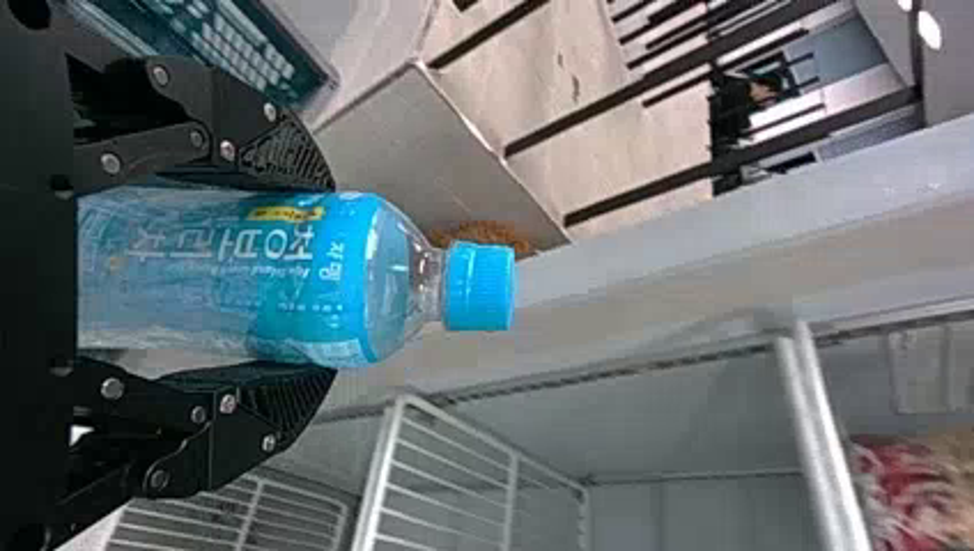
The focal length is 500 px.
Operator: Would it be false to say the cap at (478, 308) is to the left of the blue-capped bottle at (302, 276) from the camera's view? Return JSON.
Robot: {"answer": "yes"}
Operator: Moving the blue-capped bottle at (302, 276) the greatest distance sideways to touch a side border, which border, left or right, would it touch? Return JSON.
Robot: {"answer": "right"}
